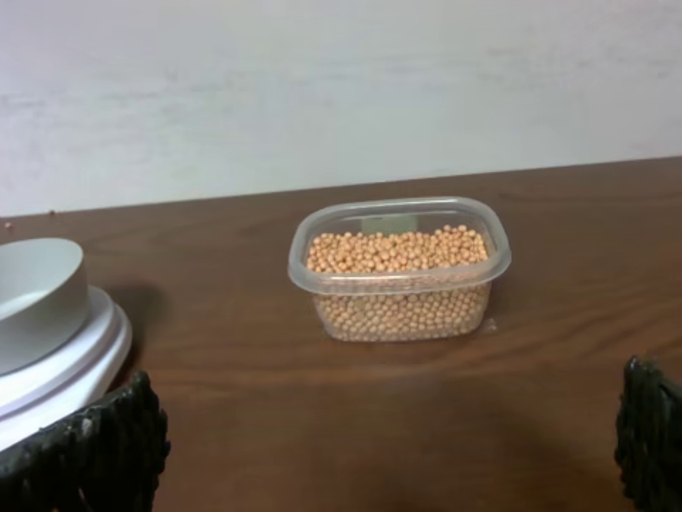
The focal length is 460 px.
- How much approach distance remains between the fingertips and the bowl located at [7, 292] in millimeters? No need to be exact.
- 239 millimetres
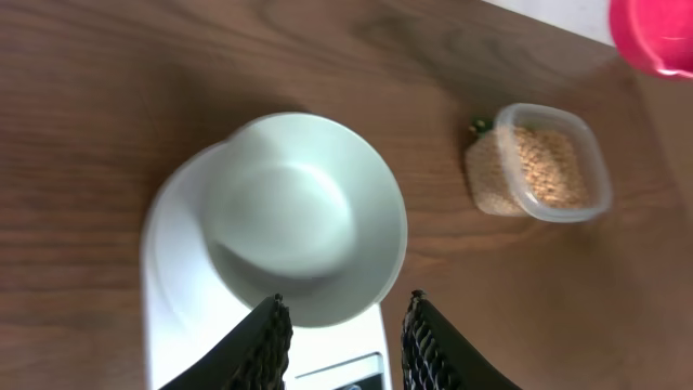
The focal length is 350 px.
- How much approach distance remains between the fingertips and the white digital scale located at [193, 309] in millimeters? No need to be exact.
- 75 millimetres
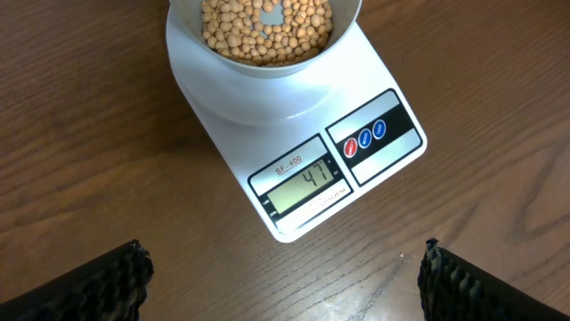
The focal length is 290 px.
- How much approach distance remains between the fingertips and the white scale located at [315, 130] in millimeters? No need to be exact.
- 145 millimetres
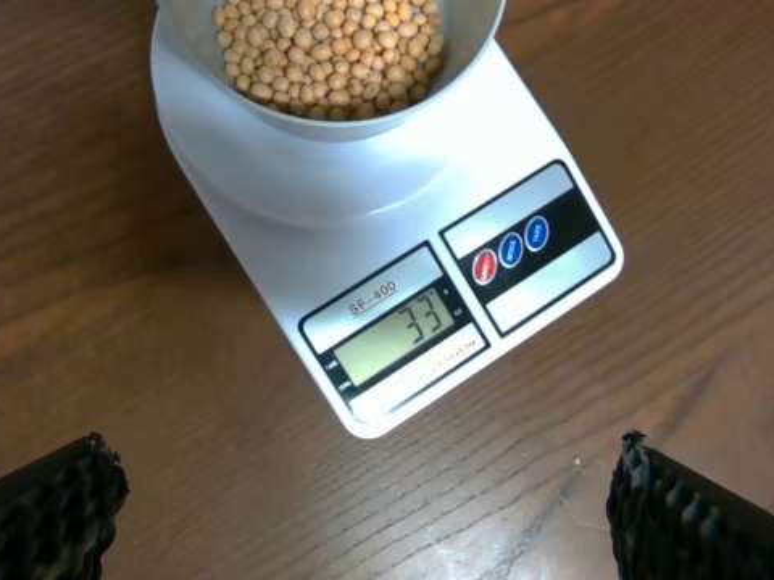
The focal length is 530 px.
- How much approach distance remains between the fingertips and the display in millimeters? No need to be exact.
- 125 millimetres
